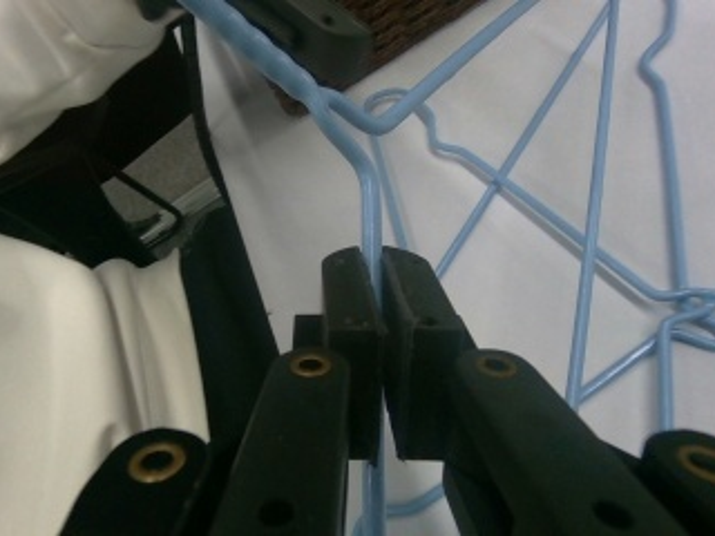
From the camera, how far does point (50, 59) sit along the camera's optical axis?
1.014ft

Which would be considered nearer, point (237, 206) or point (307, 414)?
point (307, 414)

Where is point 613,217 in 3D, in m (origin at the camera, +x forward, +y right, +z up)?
(0.236, 0.120, 0.024)

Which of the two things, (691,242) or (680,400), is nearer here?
(680,400)

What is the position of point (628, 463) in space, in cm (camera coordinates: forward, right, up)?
(6.3, 3.4, -2.5)

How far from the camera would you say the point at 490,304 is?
9.36 inches

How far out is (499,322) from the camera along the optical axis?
232mm

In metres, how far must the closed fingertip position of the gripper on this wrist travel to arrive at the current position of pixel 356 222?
0.184

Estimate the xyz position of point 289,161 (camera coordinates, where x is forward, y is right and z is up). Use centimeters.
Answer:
(34.3, -4.9, 7.5)

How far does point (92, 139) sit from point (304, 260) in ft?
0.950

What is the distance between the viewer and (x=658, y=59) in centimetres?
26.9

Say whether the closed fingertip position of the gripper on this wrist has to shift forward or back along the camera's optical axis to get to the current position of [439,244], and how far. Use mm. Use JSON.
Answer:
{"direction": "forward", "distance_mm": 152}

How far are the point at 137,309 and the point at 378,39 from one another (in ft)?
0.908

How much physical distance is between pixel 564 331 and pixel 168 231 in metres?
1.331

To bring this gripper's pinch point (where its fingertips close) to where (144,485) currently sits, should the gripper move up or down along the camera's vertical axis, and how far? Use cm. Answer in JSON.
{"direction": "down", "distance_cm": 1.7}

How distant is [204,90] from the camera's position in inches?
16.80

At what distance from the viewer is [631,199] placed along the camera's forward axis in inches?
9.34

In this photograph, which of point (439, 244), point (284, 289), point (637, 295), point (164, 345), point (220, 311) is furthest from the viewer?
point (164, 345)

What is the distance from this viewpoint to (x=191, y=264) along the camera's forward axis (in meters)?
0.396

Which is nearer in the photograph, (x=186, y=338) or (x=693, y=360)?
(x=693, y=360)

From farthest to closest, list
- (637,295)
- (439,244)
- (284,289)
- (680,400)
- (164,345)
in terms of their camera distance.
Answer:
(164,345) > (284,289) > (439,244) > (637,295) > (680,400)

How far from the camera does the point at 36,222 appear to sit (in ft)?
1.552

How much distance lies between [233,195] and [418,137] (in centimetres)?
13.8

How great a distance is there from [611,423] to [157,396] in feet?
0.905

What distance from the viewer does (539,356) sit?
21.8 cm

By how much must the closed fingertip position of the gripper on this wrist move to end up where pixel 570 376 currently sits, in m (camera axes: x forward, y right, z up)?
(0.097, 0.088, -0.039)
